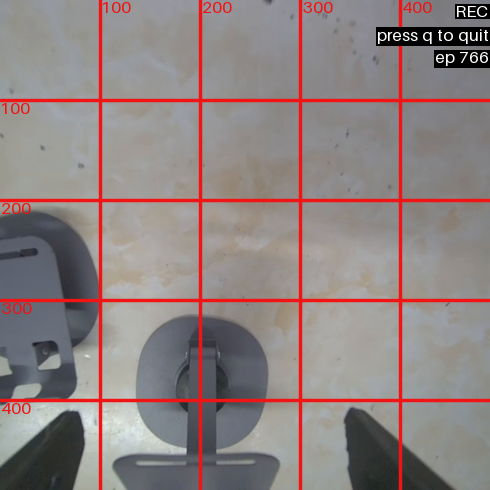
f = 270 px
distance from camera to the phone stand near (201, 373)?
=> 6.0 inches
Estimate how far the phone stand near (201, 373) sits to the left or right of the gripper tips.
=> Left 0.3 inches
